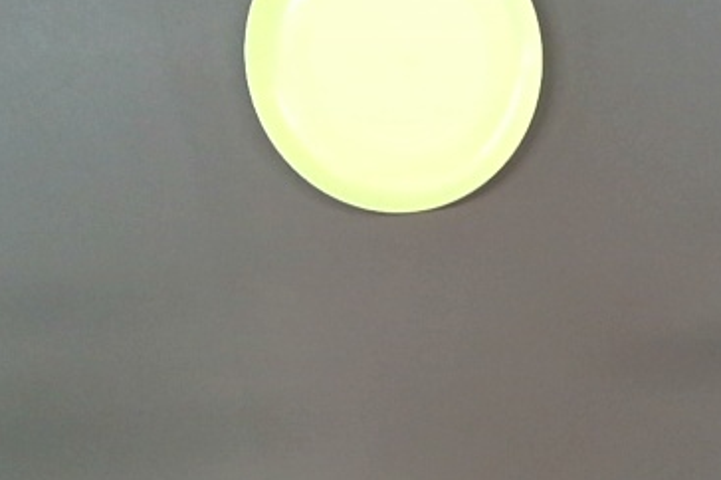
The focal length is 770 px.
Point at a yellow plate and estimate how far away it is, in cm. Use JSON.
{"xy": [391, 32], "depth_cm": 47.9}
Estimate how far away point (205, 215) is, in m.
0.52
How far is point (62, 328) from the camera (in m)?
0.55
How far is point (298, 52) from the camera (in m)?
0.48
